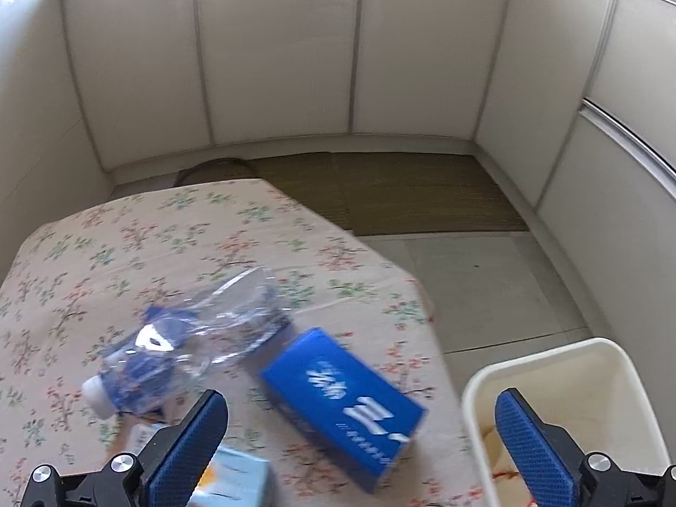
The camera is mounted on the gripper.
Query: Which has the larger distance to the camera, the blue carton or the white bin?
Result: Between the blue carton and the white bin, the more distant from the lens is the white bin.
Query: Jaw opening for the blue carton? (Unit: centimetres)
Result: A gripper closing on the blue carton needs an opening of about 6 cm.
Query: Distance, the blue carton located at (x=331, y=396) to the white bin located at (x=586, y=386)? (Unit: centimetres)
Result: Going straight from the blue carton located at (x=331, y=396) to the white bin located at (x=586, y=386) covers 31 cm.
